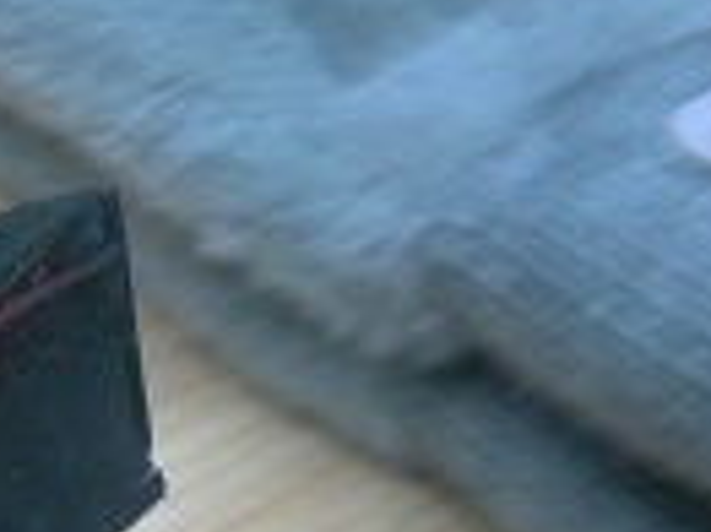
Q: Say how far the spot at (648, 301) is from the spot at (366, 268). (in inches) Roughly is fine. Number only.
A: 2
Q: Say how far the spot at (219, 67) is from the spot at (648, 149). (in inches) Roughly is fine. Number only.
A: 3
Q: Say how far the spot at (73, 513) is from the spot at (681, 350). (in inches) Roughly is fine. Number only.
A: 3
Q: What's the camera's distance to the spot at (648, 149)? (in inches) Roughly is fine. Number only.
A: 6
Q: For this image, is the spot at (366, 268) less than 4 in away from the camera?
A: no
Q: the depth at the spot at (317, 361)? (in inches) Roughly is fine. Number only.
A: 7
